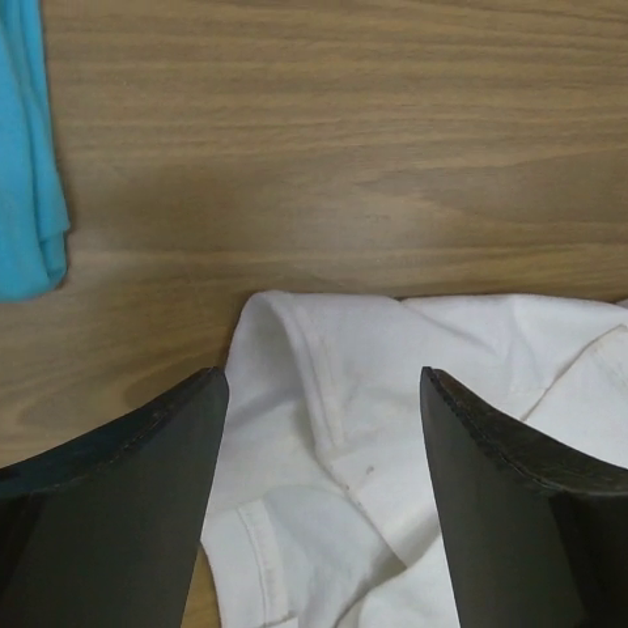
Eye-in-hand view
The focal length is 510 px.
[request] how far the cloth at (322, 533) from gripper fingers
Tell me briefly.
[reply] The cloth at (322, 533) is located 4.3 inches from the end effector's fingertips.
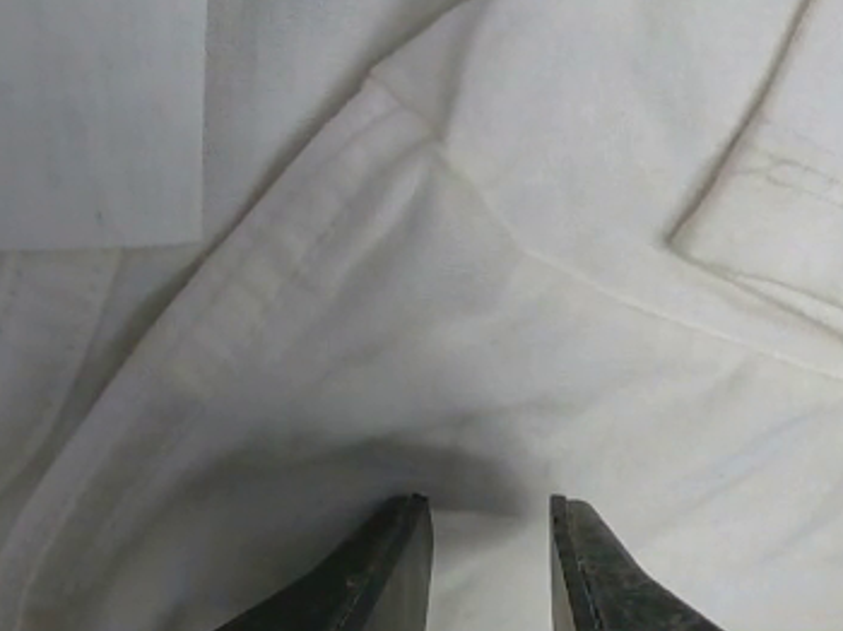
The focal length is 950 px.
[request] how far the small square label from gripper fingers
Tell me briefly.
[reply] The small square label is located 3.4 inches from the end effector's fingertips.
